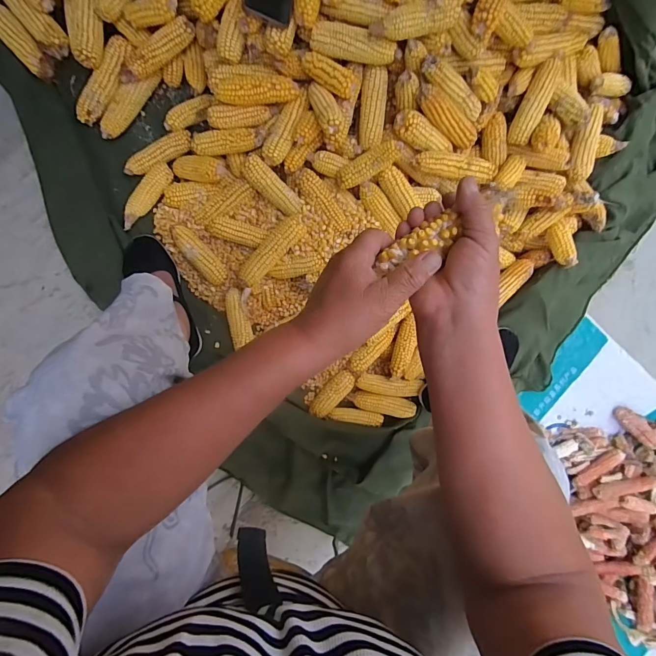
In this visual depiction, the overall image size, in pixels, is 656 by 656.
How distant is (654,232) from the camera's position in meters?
0.968

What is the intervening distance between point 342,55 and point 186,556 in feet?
2.474

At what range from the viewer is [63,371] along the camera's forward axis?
11.66 inches

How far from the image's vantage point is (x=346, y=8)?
0.631 meters

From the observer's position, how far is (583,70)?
2.537ft

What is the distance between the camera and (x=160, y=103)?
757 mm

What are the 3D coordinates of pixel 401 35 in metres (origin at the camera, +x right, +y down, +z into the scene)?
(0.121, -0.477, 0.622)

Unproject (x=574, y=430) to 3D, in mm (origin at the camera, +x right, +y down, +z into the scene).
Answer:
(576, 241, 890)

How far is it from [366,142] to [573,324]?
2.108ft

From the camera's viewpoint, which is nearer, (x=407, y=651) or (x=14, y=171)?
(x=407, y=651)

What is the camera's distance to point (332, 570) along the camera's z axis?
1.506ft

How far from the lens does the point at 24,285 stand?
0.718m

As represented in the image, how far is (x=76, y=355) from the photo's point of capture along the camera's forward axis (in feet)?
1.008

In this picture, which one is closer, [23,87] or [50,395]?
[50,395]

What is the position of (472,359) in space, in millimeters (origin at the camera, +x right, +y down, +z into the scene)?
(114, 25, 299)

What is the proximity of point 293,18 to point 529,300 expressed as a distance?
0.682 meters

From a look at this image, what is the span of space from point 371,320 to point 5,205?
0.799m

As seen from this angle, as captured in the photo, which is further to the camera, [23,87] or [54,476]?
[23,87]

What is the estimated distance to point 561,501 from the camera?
29.2 centimetres

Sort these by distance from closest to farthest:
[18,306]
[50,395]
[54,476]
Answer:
[54,476] < [50,395] < [18,306]

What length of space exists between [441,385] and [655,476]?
3.059 feet

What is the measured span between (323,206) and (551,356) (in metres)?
0.636

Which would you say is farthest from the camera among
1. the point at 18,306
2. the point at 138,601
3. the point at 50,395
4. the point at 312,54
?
the point at 18,306
